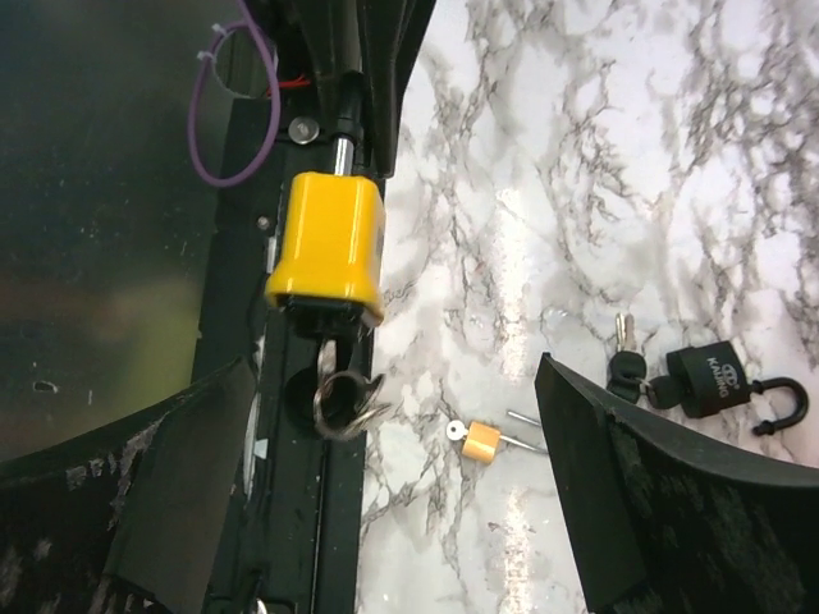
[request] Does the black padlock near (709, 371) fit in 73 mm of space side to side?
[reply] yes
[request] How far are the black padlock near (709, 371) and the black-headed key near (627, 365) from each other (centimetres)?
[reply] Around 6.2 cm.
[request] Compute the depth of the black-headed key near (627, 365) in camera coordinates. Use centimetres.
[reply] Roughly 41.4 cm.
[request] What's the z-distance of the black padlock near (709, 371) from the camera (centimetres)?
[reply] It's 39.8 cm away.
